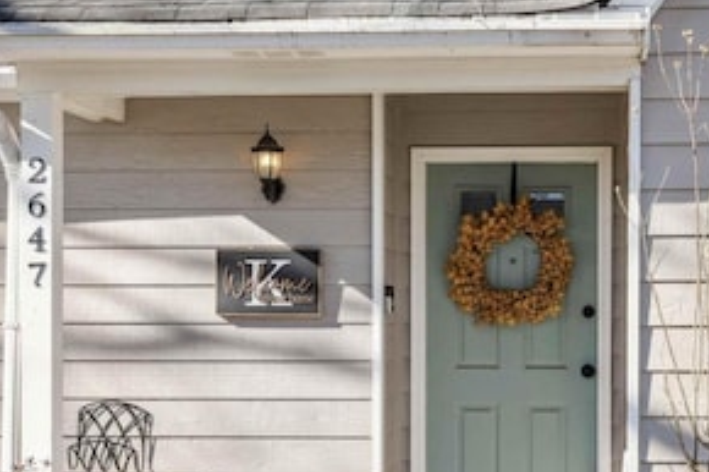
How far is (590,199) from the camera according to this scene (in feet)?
22.8

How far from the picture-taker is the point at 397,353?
679 centimetres

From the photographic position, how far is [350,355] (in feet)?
21.4

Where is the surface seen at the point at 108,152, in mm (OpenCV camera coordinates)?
(-1165, -392, 6725)

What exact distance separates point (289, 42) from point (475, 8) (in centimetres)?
73

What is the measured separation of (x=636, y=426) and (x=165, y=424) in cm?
238

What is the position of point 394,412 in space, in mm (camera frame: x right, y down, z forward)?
(199, 874, 6749)

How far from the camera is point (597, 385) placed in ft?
22.5

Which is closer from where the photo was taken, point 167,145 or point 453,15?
point 453,15

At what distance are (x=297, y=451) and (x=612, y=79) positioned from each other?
2.36 meters

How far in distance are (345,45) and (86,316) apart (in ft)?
7.15

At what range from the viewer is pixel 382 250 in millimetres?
6521

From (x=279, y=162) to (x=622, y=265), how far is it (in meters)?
1.79

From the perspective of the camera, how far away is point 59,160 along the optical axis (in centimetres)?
579

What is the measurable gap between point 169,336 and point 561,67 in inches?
93.1

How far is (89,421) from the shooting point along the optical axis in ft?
21.9

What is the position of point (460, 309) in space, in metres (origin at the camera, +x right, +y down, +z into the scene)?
(0.55, 0.38, 6.99)

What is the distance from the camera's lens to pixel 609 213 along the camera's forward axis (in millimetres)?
6890

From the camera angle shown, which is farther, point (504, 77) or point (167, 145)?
point (167, 145)

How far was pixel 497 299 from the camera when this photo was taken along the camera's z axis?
6877 mm
